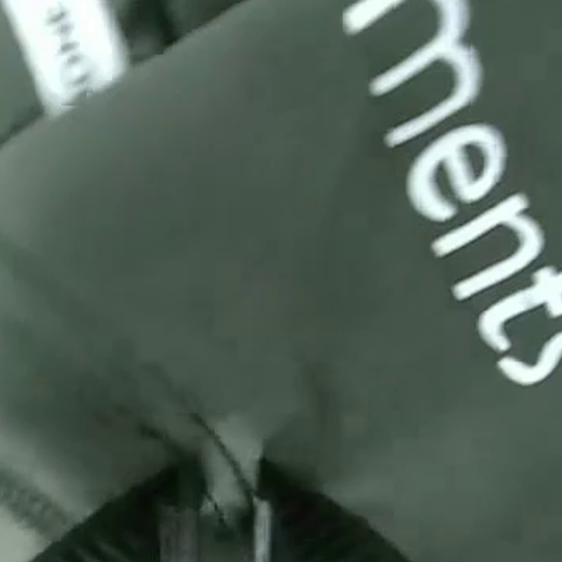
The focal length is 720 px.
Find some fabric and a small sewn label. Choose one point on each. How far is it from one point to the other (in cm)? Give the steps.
Fabric: at (412, 264), depth ~ 10.5 cm
Small sewn label: at (74, 53), depth ~ 9.6 cm
Offset in the image plane ~ 5.4 cm
Depth offset = 10.5 - 9.6 = 0.9 cm
Distance = sqrt(offset in the image plane**2 + depth offset**2) = sqrt(5.4**2 + 0.9**2) = 5.5 cm
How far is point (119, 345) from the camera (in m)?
0.114
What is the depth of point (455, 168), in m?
0.099
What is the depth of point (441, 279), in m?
0.105
